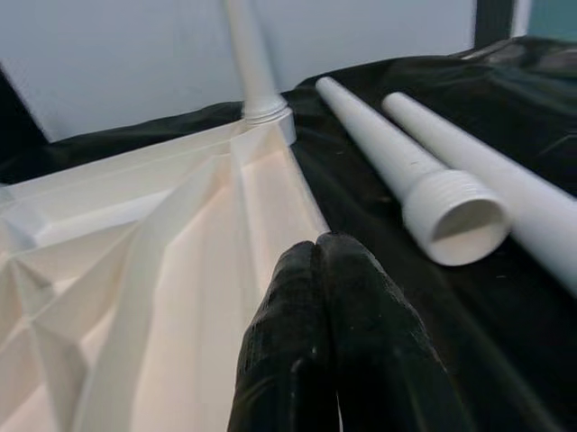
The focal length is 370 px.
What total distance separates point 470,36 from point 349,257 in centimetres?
67.0

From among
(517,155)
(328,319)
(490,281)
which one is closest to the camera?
(328,319)

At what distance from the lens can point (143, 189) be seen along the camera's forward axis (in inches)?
13.50

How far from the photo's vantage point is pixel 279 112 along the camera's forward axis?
37.4cm

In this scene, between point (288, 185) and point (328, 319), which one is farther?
point (288, 185)

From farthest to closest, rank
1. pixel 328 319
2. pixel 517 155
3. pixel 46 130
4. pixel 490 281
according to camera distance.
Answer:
pixel 46 130
pixel 517 155
pixel 490 281
pixel 328 319

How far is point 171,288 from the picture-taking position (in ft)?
0.74

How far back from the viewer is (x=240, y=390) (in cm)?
5.7

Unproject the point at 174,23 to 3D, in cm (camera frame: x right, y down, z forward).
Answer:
(-17.6, -28.9, 55.6)

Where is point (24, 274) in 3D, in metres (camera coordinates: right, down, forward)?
(-0.171, 0.040, 0.235)

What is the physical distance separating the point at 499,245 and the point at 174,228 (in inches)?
8.51

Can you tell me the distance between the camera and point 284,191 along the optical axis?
0.27 metres

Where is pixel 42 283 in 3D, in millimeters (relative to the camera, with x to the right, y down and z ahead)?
(-162, 46, 239)

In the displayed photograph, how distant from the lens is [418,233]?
19.9cm

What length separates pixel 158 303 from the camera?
0.707 feet

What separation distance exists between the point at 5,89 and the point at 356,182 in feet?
1.97

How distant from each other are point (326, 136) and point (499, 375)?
290 mm

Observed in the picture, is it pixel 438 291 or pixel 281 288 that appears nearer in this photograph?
pixel 281 288

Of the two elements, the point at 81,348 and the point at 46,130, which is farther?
the point at 46,130

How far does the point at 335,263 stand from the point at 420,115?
0.911ft

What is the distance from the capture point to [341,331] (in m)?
0.06

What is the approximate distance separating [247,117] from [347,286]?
32.8cm

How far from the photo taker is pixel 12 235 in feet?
1.03
